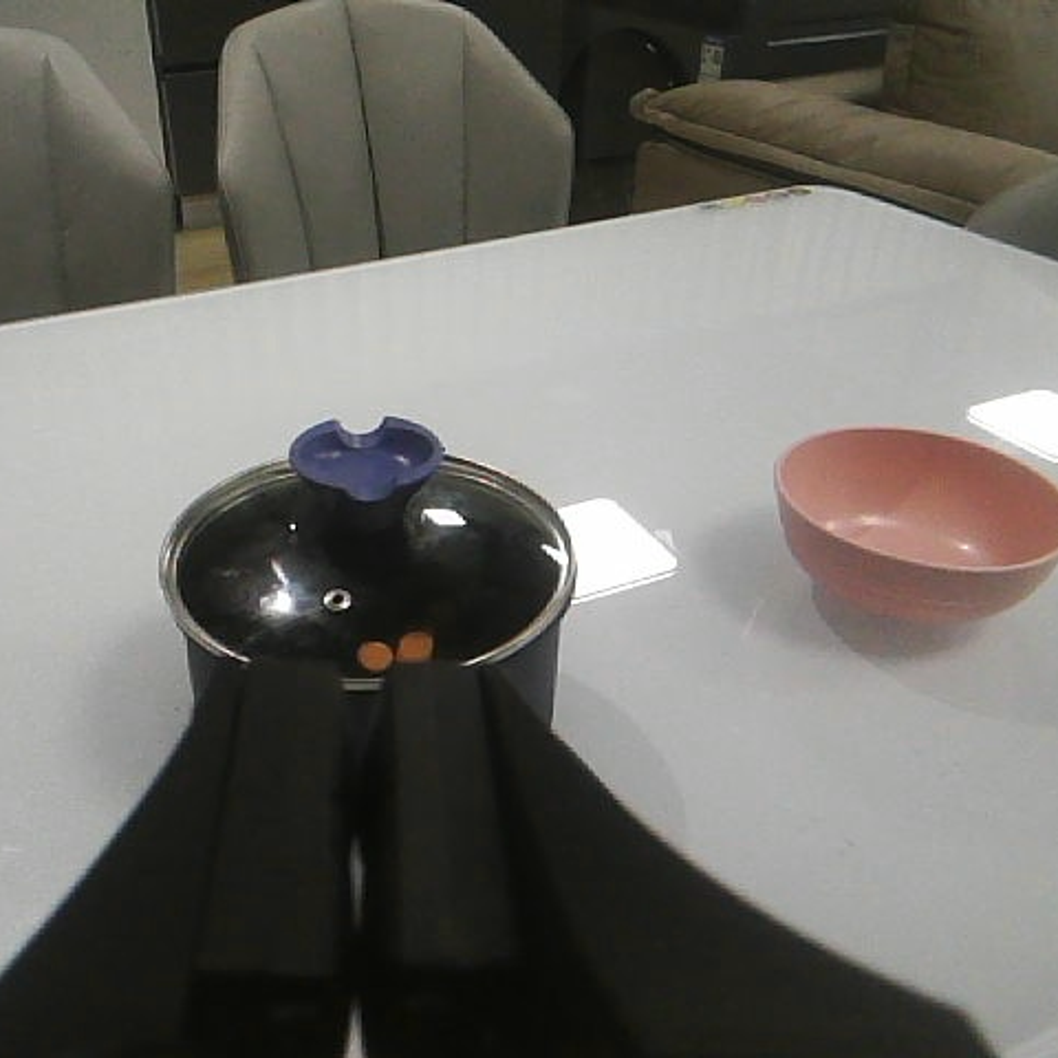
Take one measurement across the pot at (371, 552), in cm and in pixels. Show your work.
Actual size ≈ 16.6 cm
Opposite edges: (164, 590), (573, 561)
Size in the image = √((573 - 164)² + (590 - 561)²) = 410 px
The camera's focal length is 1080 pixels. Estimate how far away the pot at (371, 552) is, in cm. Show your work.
Distance from the camera = focal length × actual size / size in the image = 1080 × 16.6 / 410 = 43.7 cm
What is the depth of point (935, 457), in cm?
58.0
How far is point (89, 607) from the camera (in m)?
0.57
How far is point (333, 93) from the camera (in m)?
1.38
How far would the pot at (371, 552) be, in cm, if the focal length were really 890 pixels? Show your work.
Distance from the camera = focal length × actual size / size in the image = 890 × 16.6 / 410 = 36.0 cm
